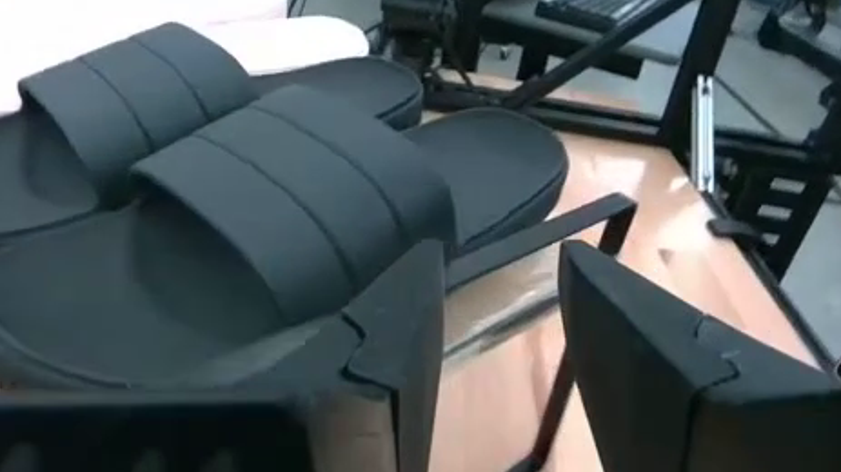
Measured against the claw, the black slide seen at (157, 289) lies left.
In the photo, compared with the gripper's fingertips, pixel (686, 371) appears lower.
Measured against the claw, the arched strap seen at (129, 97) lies left.
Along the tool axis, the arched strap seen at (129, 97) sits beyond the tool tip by 12.6 cm.
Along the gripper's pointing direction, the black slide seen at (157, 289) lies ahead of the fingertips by 6.6 cm.
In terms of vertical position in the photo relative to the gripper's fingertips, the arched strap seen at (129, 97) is further up.
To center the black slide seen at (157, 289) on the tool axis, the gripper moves 10.6 cm left and 4.5 cm down.
